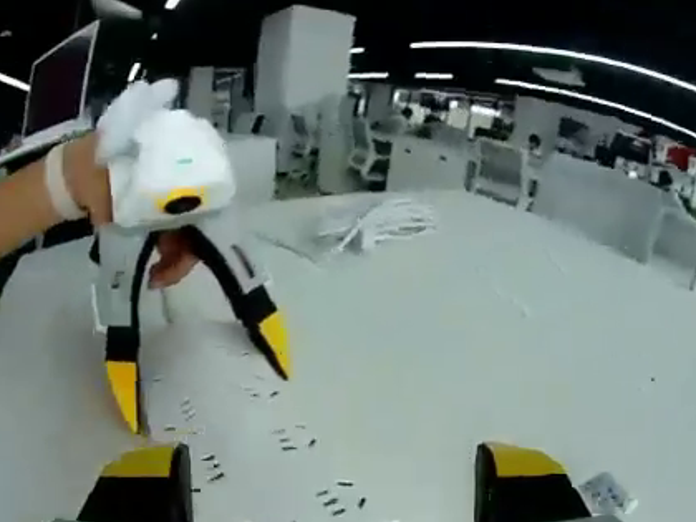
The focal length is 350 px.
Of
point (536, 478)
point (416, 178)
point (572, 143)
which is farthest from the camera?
point (572, 143)

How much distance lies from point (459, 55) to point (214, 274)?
17.811 ft

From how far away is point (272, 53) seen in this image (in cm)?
437.7

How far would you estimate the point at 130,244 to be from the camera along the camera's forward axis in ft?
0.633

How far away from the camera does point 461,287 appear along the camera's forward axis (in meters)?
0.416

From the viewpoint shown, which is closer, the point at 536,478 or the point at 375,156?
the point at 536,478

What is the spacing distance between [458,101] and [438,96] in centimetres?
31.4

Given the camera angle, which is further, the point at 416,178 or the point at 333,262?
the point at 416,178

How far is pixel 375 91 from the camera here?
5.239m

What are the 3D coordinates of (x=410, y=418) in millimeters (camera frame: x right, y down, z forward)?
(44, 108, 222)

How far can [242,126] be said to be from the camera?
2866 mm

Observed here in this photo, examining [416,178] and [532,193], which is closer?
[532,193]

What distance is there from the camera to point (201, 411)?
0.206 m

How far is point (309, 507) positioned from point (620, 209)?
115.9cm

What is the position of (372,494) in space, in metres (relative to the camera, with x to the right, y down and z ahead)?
(0.015, 0.130, 0.164)

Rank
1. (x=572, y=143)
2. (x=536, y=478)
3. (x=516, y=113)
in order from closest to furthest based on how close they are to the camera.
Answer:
(x=536, y=478) → (x=572, y=143) → (x=516, y=113)

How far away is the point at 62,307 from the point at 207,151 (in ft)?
0.972

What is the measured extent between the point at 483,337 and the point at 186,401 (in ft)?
0.887

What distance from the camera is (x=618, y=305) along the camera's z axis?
41.4 centimetres

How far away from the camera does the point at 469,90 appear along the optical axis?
4.462 metres

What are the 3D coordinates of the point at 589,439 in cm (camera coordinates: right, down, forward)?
(18.9, 13.0, 19.6)

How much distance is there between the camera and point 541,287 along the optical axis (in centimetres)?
44.1

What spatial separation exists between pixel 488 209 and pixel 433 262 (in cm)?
45.8
